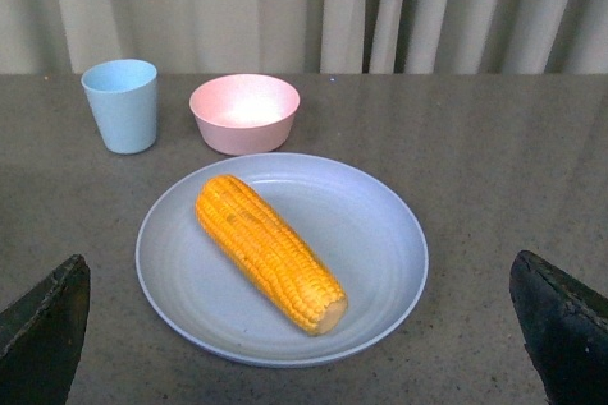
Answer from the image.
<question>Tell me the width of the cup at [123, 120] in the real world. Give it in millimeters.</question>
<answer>65 mm</answer>
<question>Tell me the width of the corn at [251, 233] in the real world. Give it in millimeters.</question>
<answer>47 mm</answer>
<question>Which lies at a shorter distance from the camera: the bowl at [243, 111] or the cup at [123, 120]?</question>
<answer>the cup</answer>
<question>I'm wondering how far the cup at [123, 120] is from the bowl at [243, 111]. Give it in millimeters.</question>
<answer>146 mm</answer>
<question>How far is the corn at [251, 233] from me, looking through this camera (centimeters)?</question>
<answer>38.0 cm</answer>
